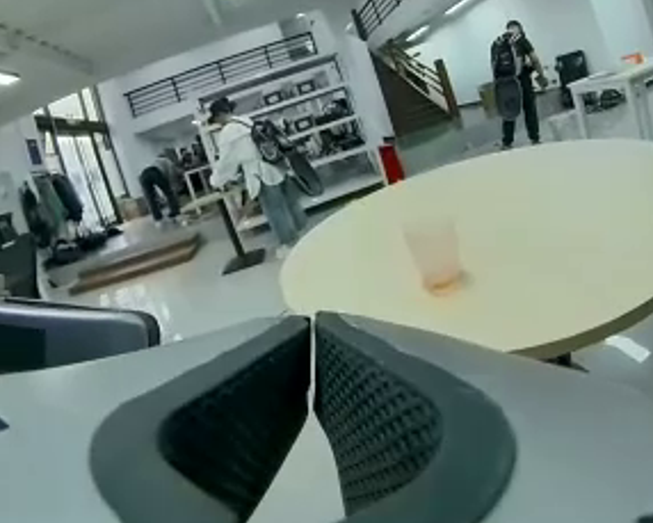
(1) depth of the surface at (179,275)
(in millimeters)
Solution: The camera is 3596 millimeters from the surface at (179,275).
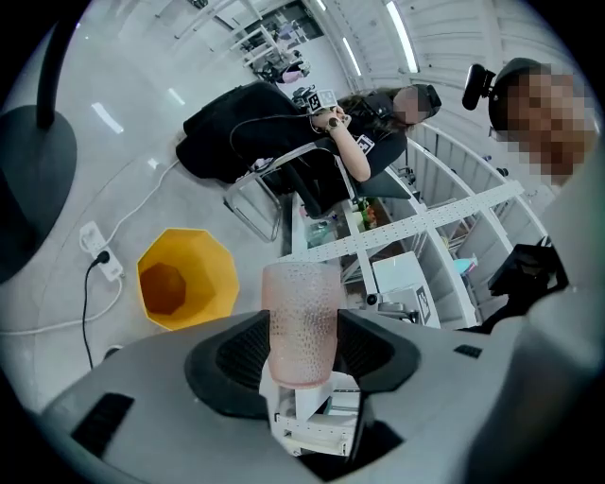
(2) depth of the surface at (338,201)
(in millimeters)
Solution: The camera is 754 millimeters from the surface at (338,201).
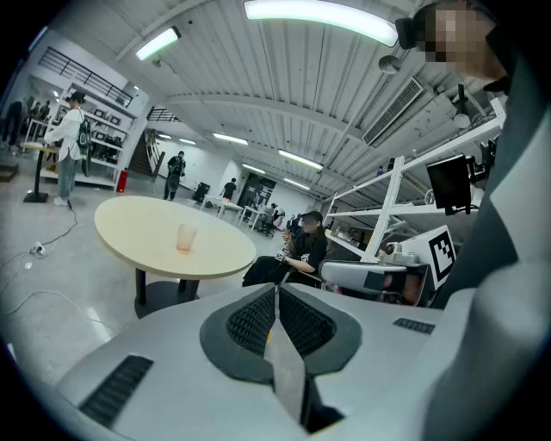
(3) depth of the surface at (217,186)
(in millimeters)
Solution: The camera is 4675 millimeters from the surface at (217,186).
